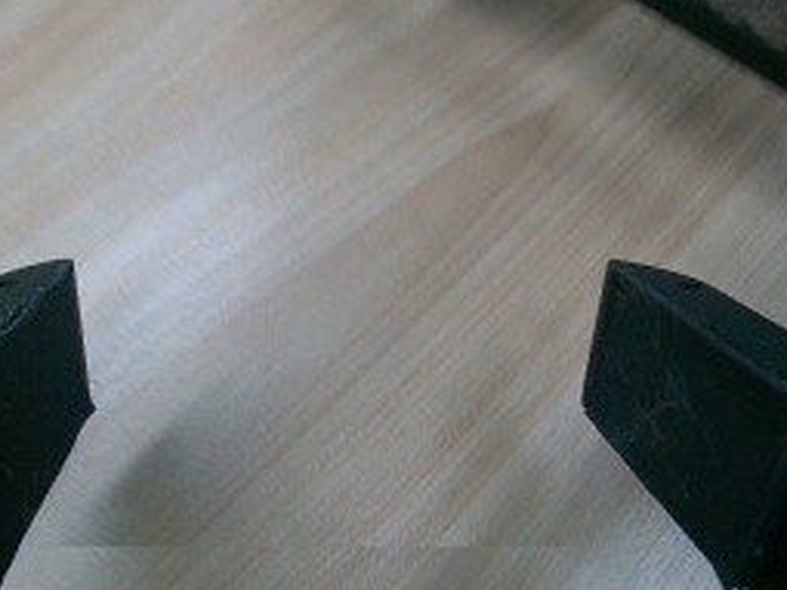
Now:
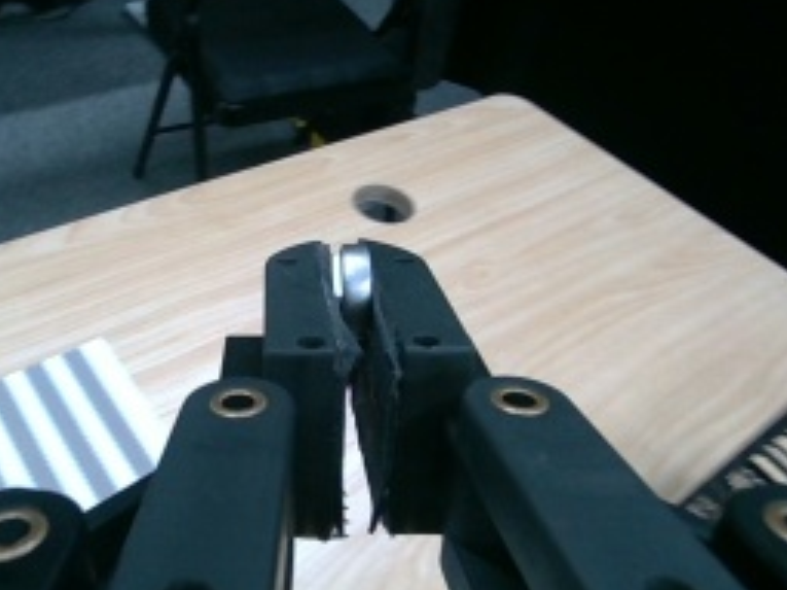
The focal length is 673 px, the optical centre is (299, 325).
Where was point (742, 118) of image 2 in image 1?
out of view
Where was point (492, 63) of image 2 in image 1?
out of view
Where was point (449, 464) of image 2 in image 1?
on the gripper
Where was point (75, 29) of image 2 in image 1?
out of view
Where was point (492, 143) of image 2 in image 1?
out of view
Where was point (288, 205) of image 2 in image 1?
out of view
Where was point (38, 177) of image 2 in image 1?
out of view
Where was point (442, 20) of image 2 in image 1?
out of view
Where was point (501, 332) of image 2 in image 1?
out of view
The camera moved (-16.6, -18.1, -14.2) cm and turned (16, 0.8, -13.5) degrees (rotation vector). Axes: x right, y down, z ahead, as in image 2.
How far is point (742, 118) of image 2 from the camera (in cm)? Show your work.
In image 1: out of view, so can't triangulate
Depth ≈ 108.1 cm
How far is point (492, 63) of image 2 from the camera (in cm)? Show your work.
In image 1: out of view, so can't triangulate
Depth ≈ 156.1 cm
